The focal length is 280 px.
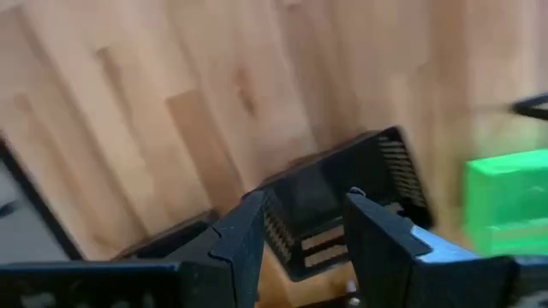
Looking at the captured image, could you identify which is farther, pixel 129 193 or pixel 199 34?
pixel 129 193

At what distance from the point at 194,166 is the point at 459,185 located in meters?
0.30

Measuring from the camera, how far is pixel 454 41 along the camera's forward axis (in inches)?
10.35

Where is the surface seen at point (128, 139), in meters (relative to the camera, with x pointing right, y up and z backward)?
(-0.162, 0.017, -0.296)

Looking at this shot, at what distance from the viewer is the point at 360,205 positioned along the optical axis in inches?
3.53

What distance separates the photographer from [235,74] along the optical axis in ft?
0.90

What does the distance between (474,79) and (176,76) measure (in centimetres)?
29.7

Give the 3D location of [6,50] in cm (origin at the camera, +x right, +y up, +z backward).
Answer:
(-26.6, 10.2, -26.9)

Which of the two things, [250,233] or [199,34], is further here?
[199,34]

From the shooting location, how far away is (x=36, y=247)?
0.34 meters

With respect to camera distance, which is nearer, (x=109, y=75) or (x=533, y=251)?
(x=109, y=75)

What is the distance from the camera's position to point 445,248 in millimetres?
63

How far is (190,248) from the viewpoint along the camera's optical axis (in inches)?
2.43

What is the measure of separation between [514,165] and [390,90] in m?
0.15

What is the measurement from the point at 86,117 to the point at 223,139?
5.73 inches

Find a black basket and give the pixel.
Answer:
[339,200]

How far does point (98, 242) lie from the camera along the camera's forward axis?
0.34 metres

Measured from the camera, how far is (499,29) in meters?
0.26
